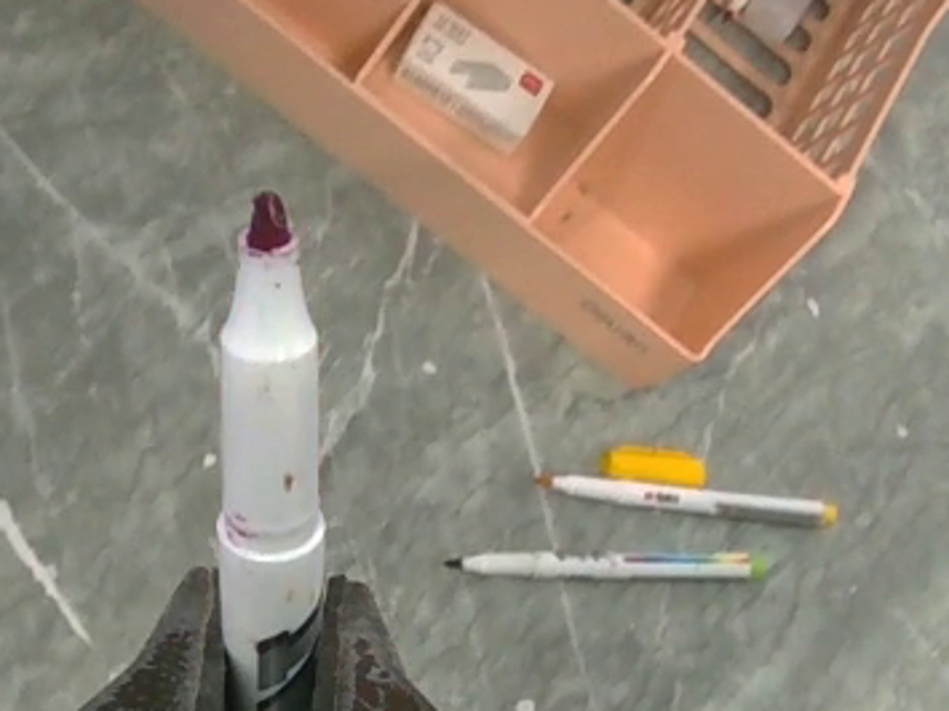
With x set to the white pen at (271, 346)'s center column, would img[:, x:] contain the yellow marker at (672, 466)'s center?
[1] yes
[2] no
[1] yes
Compared with the yellow marker at (672, 466), does the white pen at (271, 346) have more room between it and the photo's top edge?
[1] no
[2] yes
[1] no
If the photo were a map with north at the top, would the white pen at (271, 346) be south of the yellow marker at (672, 466)?
[1] no
[2] yes
[1] no
Cutting a taut straight cable from the camera to each object, which object, the yellow marker at (672, 466) or the white pen at (271, 346), gets the shorter cable?
[1] the white pen
[2] the yellow marker
[1] the white pen
Seen from in front of a backlit sign showing this photo, does the white pen at (271, 346) appear to the left or right of the yellow marker at (672, 466)?
[1] right
[2] left
[2] left
If the white pen at (271, 346) and the yellow marker at (672, 466) were lined up directly in front of the lens without changing how far each is from it, which would stay fully visible, the white pen at (271, 346) or the yellow marker at (672, 466)?
[1] the white pen
[2] the yellow marker
[1] the white pen
